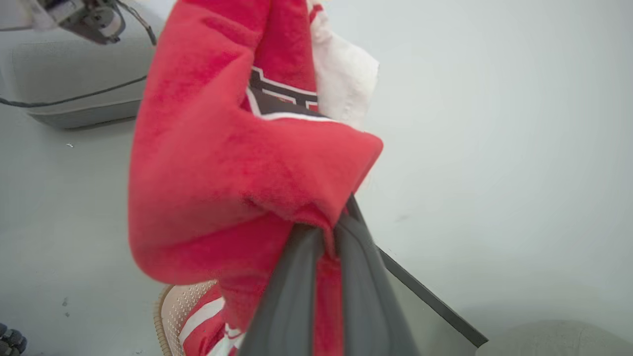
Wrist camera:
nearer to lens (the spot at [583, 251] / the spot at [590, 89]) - the spot at [590, 89]
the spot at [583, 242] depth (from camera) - 13.4 in
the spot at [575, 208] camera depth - 13.3 in
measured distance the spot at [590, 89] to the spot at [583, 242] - 8.6 in
